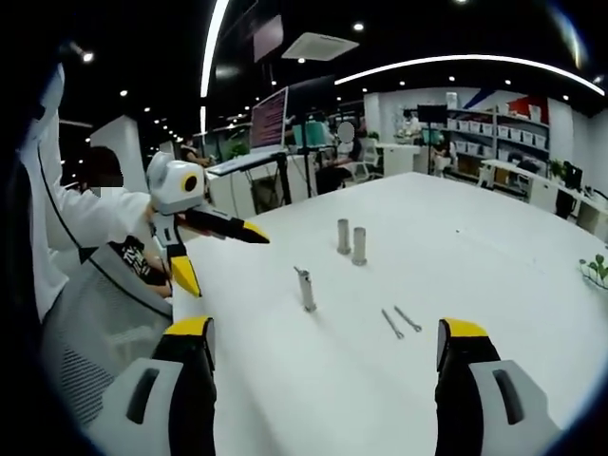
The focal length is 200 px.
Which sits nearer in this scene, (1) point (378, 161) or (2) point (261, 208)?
(2) point (261, 208)

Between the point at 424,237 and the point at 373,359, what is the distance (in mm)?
305

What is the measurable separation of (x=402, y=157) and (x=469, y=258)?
3340mm

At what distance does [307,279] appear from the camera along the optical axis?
0.771 feet

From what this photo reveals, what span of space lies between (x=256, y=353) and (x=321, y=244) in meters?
0.261

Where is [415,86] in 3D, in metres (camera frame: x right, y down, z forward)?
(2.772, -4.084, 4.055)

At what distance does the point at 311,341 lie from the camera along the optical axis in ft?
0.702

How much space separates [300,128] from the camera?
181.1 cm

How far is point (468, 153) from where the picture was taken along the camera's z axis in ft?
11.954

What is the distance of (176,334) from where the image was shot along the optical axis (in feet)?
0.221

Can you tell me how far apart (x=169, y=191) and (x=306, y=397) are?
0.913 feet

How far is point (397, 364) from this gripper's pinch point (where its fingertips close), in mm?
123

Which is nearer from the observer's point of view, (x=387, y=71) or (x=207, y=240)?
(x=207, y=240)

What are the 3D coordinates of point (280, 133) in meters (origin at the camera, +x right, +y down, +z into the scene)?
(-0.126, -0.347, 0.640)

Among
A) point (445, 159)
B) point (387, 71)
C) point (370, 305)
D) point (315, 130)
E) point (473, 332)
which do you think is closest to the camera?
point (473, 332)

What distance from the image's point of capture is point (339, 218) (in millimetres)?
533

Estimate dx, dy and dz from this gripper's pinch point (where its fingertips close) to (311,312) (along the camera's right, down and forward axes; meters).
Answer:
(-0.011, 0.045, 0.132)

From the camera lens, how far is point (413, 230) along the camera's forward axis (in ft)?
1.404

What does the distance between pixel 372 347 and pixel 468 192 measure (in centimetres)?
80.5

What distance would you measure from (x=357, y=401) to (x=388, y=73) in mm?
6217

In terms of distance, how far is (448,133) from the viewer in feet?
12.864

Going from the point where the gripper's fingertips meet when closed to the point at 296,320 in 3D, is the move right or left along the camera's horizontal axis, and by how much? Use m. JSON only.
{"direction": "left", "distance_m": 0.030}

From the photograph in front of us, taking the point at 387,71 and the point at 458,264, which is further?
the point at 387,71

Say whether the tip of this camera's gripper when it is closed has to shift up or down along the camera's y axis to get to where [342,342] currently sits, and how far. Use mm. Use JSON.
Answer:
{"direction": "down", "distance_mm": 66}

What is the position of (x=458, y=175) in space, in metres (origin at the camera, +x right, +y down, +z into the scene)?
(3.373, -1.365, 3.811)

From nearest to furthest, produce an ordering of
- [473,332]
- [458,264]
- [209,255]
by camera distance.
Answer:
[473,332]
[458,264]
[209,255]

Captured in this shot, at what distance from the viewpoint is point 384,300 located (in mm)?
260
